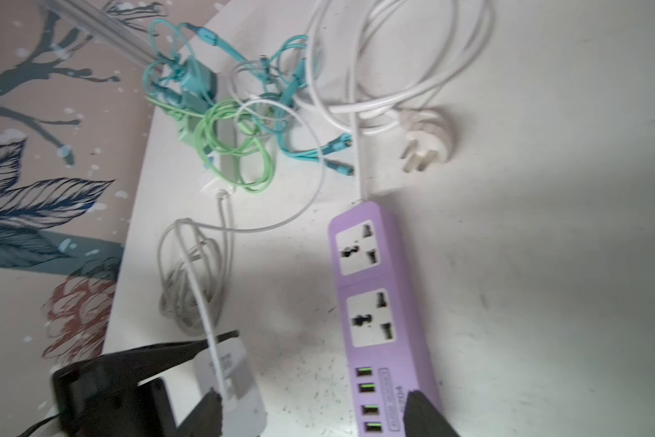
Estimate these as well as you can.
Would moving the gripper left in the camera's view bring it closer to the purple power strip? no
A scanner reads this picture one horizontal line at a time, beginning with the bottom line. Which of the white plug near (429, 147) or the purple power strip does it reach first? the purple power strip
If the gripper needs to reach the white plug, does it go left or right from the camera's viewpoint? right
From the wrist camera's view, if the gripper slides left, is it moving away from or toward the purple power strip? away from
Picture a shutter sliding up over the image from the bottom. Which gets covered first: the purple power strip or the white plug? the purple power strip
